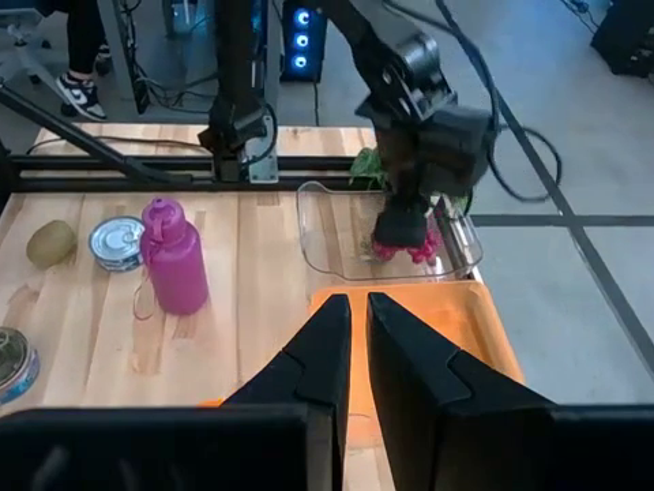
**Give the 3D distance separating the surface at 128,244 and the surface at 620,210.
Options: 9.0 m | 4.5 m | 1.1 m | 2.3 m**
2.3 m

**what depth is the surface at 297,232 at
Options: 0.7 m | 0.4 m**
0.7 m

**What's the distance from my viewpoint to the surface at 128,244?
Options: 0.7 m | 0.4 m | 1.0 m | 0.3 m**
0.7 m

**Tell me the distance between the camera and the surface at 67,281.
Options: 1.0 m | 0.6 m**
0.6 m

